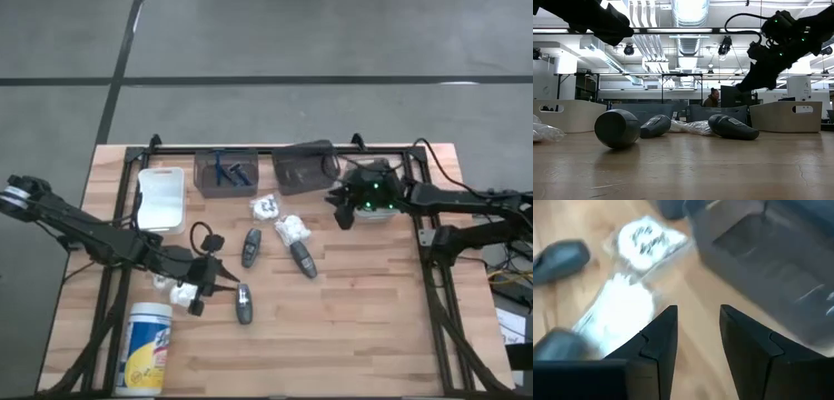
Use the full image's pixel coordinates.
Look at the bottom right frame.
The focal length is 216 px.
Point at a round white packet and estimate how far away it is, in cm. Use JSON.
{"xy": [645, 240], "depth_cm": 27.5}
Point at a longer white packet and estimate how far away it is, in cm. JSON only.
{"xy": [621, 310], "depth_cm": 22.5}
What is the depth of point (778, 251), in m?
0.27
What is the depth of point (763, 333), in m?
0.07
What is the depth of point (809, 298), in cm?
22.7
